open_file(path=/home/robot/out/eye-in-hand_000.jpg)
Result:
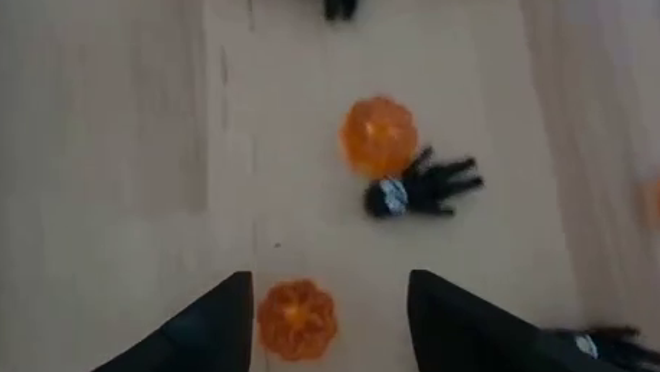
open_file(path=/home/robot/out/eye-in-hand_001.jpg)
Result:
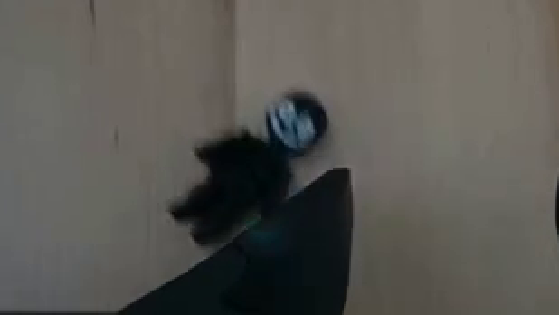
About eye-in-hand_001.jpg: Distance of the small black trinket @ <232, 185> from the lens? 5.0 inches
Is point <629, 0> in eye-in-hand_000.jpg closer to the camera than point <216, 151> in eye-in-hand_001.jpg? no
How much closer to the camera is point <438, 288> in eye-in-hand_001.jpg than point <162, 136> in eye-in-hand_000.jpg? 0.8 inches
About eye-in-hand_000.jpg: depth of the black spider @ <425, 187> 5.5 inches
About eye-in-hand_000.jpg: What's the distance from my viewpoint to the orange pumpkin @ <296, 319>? 5.0 inches
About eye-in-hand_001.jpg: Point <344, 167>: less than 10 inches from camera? yes
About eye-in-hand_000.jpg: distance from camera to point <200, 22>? 6.0 inches
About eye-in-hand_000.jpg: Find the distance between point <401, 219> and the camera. 5.7 inches
